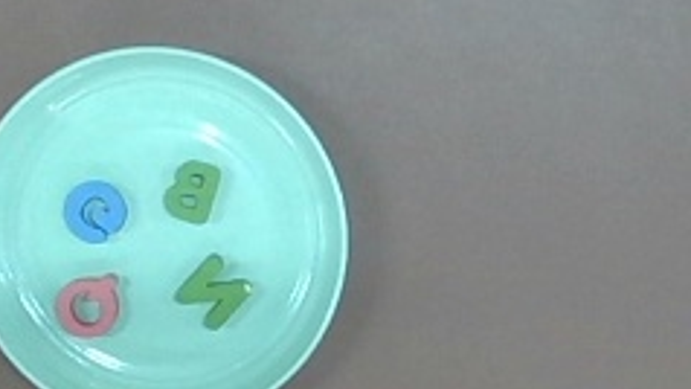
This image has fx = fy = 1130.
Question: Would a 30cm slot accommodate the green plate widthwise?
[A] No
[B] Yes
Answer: [B] Yes

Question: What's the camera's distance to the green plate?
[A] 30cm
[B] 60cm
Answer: [B] 60cm

